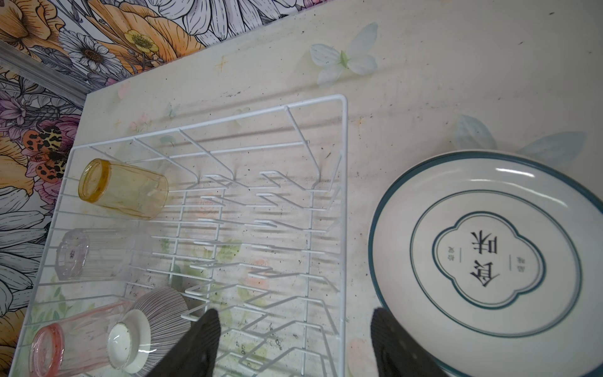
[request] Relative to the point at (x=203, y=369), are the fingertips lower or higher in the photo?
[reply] higher
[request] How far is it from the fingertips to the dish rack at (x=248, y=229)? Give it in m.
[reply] 0.240 m
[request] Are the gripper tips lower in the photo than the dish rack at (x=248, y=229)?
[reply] yes
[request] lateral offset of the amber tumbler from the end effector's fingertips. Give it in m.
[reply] left: 0.265 m
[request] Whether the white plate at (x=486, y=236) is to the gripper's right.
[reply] yes
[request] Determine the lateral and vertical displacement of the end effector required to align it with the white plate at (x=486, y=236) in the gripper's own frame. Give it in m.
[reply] right: 0.180 m, then down: 0.028 m
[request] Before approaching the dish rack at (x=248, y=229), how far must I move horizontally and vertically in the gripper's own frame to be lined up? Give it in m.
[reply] left: 0.069 m, then down: 0.097 m
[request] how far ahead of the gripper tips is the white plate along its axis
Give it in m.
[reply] 0.096 m
